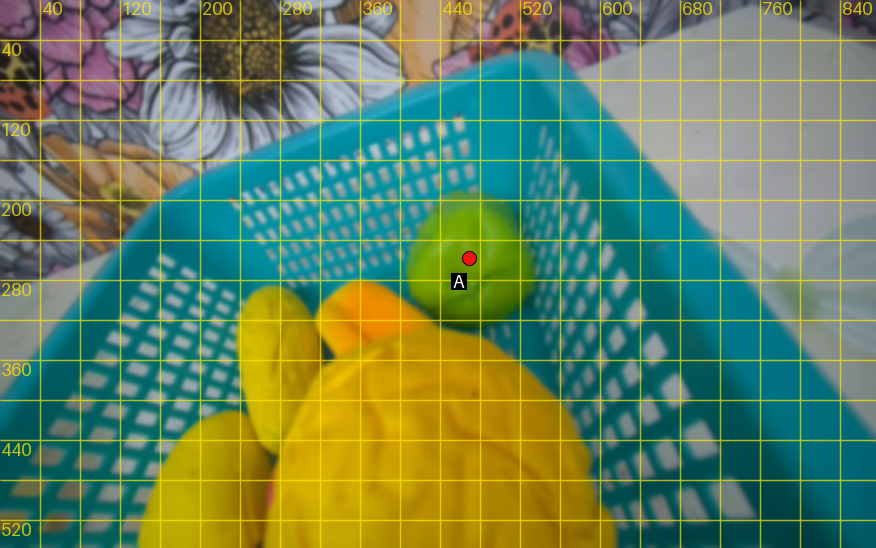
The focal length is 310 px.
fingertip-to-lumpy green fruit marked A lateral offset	Right by 2 cm.
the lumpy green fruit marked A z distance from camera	15 cm.
